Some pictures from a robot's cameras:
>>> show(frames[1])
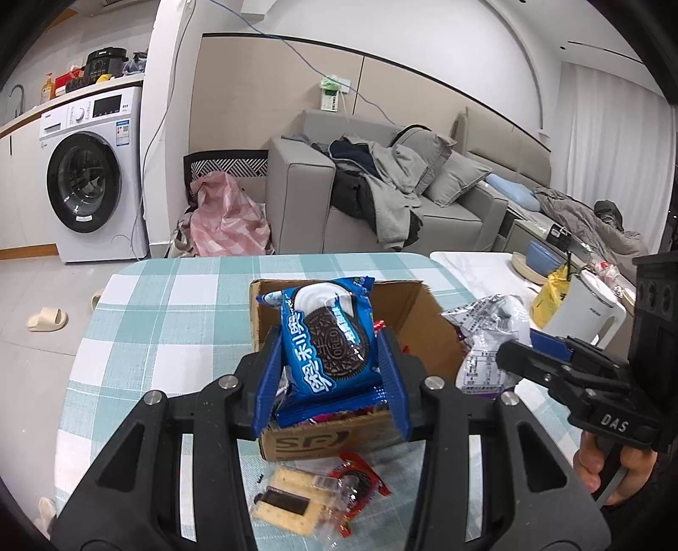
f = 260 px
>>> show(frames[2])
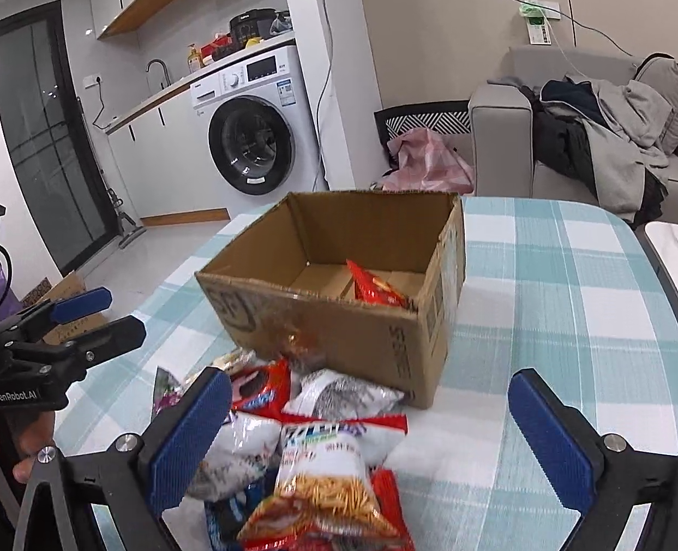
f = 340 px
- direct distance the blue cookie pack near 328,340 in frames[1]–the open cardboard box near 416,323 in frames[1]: 0.30 m
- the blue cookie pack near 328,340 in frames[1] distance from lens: 0.11 m
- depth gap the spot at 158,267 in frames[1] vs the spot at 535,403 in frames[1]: 0.16 m
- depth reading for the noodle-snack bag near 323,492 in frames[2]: 0.15 m
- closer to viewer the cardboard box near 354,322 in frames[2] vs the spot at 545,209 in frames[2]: the cardboard box near 354,322 in frames[2]
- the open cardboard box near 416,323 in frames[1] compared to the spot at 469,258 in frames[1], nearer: the open cardboard box near 416,323 in frames[1]
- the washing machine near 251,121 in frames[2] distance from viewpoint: 1.59 m
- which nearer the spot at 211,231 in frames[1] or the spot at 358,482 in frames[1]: the spot at 358,482 in frames[1]
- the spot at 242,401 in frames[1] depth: 0.07 m
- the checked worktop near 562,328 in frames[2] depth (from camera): 0.29 m
